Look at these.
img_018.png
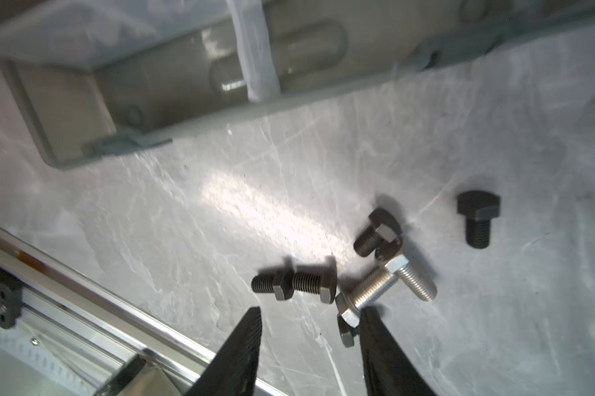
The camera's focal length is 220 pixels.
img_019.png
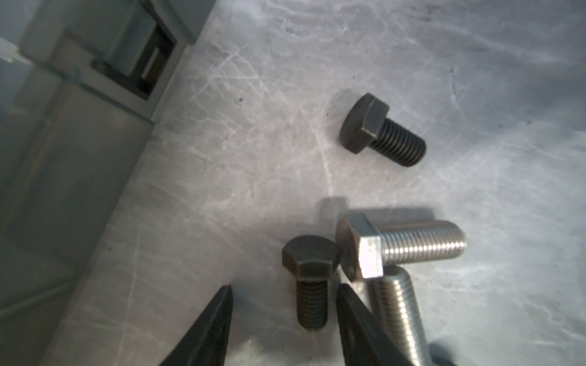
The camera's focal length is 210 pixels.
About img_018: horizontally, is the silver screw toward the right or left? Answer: right
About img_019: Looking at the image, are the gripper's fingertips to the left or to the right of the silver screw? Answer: left
